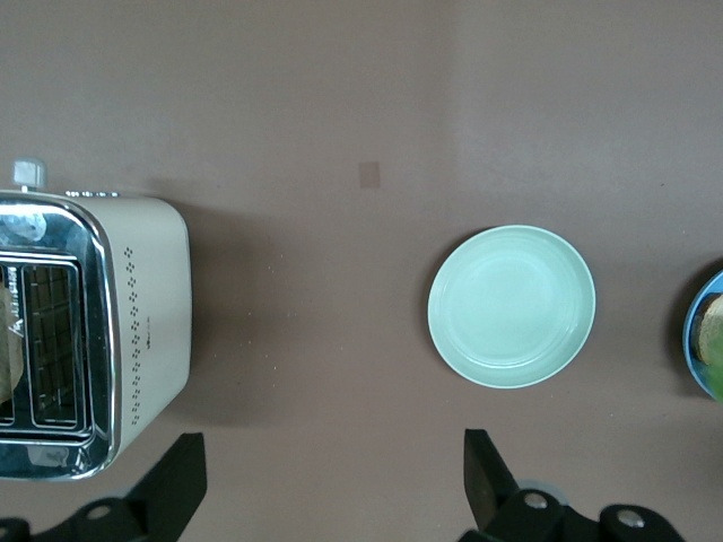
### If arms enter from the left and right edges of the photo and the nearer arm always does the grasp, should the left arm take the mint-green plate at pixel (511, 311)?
No

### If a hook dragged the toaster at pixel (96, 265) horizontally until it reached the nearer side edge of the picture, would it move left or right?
Left

